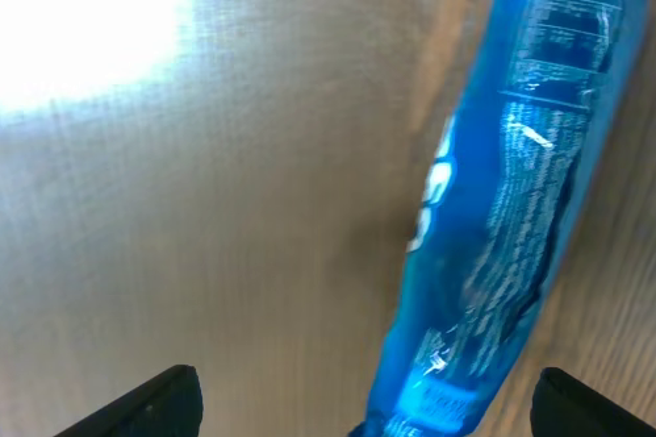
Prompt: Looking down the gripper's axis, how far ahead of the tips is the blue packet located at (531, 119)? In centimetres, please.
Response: Around 4.5 centimetres to go.

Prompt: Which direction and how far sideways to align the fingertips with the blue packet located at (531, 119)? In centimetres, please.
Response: About 4.6 centimetres right.

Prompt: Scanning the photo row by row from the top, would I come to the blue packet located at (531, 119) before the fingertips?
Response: Yes.

